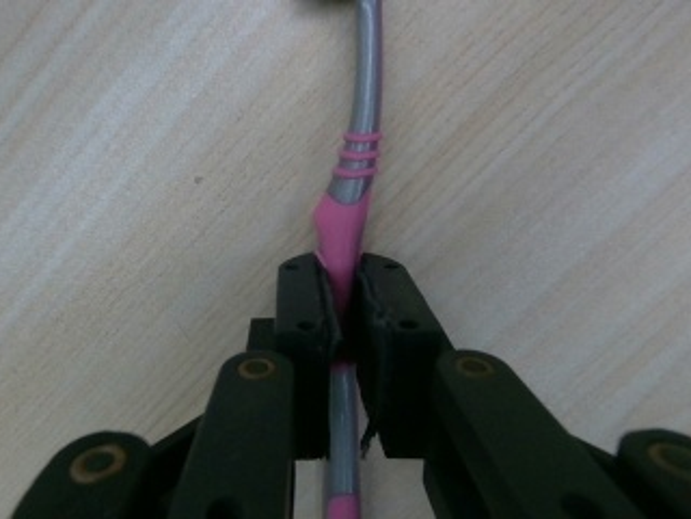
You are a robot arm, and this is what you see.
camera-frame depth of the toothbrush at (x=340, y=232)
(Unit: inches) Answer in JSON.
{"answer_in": 3.4}
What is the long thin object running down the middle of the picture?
It looks like the handle of a toothbrush.
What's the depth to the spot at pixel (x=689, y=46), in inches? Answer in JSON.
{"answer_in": 4.2}
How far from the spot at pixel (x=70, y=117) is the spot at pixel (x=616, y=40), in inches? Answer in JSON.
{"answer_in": 4.6}
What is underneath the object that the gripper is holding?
a pale wood-grain surface
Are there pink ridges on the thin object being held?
Yes, there are.
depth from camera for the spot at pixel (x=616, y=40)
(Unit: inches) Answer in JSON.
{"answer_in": 4.1}
